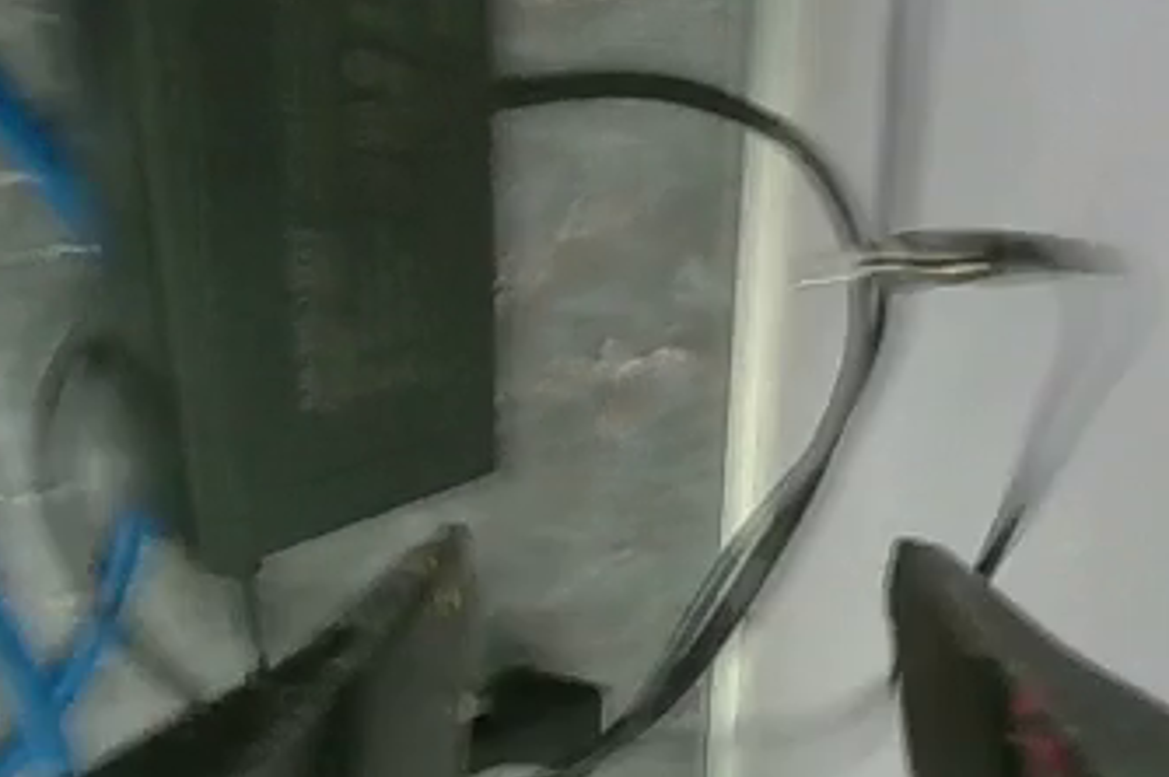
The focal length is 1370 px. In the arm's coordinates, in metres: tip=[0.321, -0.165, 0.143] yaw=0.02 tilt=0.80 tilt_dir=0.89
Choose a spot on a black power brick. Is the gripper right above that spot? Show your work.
Black power brick: at (278, 12)
Spot straight below the gripper: (322, 345)
Offset right in the image ≈ -0.003 m
Offset up in the image ≈ 0.057 m
Image right, in the arm's axes = (cos(yaw), sin(yaw)) = (cos(0.02), sin(0.02)) = (1.000, 0.020)
Image up, in the arm's axes = (-sin(yaw), cos(yaw)) = (-0.020, 1.000)
Move = offset right × image right + offset up × image up = -0.003 × (1.000, 0.020) + 0.057 × (-0.020, 1.000) = (-0.004, 0.057) m
New position = tip + move = (0.321, -0.165) + (-0.004, 0.057) = (0.317, -0.108) m
Length of the move = √((-0.004)² + 0.057²) = 0.057 m
Lined up (within 0.02 m)? 0.057 ≥ 0.02, so no
